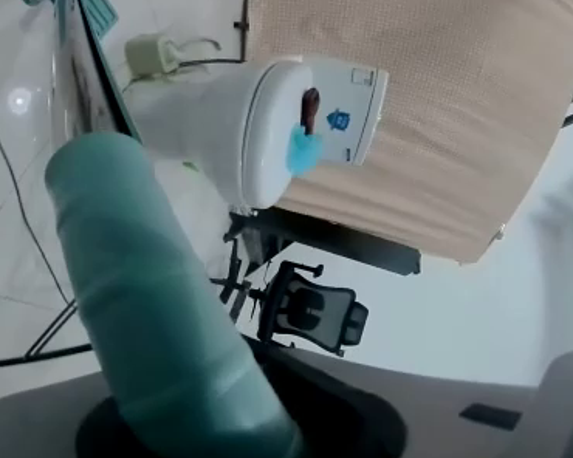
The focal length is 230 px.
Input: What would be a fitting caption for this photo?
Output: Sideways robot view of a white toilet
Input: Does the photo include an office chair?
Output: Yes, there is a black office chair.
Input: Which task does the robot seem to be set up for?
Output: Probably cleaning a toilet
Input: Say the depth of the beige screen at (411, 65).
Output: Somewhere near 102.8 centimetres.
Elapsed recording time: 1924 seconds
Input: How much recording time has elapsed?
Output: 1924 seconds
